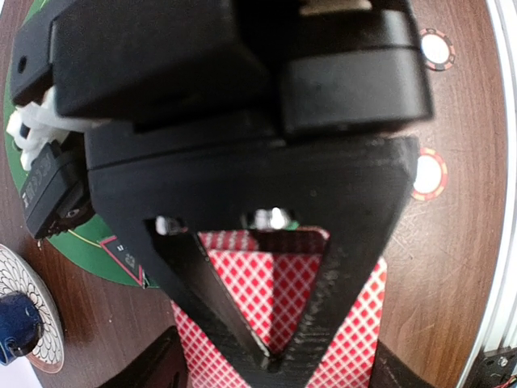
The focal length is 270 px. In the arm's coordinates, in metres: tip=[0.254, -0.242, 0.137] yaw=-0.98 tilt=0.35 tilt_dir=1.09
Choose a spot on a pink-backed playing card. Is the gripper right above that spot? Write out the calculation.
Pink-backed playing card: at (268, 283)
Spot straight below the gripper: (268, 343)
Gap right in the image ≈ 0.004 m
Gap up in the image ≈ 0.036 m
Image right, in the arm's axes = (cos(yaw), sin(yaw)) = (cos(-0.98), sin(-0.98)) = (0.557, -0.830)
Image up, in the arm's axes = (-sin(yaw), cos(yaw)) = (0.830, 0.557)
Move = gap right × image right + gap up × image up = 0.004 × (0.557, -0.830) + 0.036 × (0.830, 0.557) = (0.032, 0.017) m
Target = tip + move = (0.254, -0.242) + (0.032, 0.017) = (0.286, -0.225) m
Distance to move = √(0.032² + 0.017²) = 0.036 m
Lined up (within 0.02 m)? 0.036 ≥ 0.02, so no
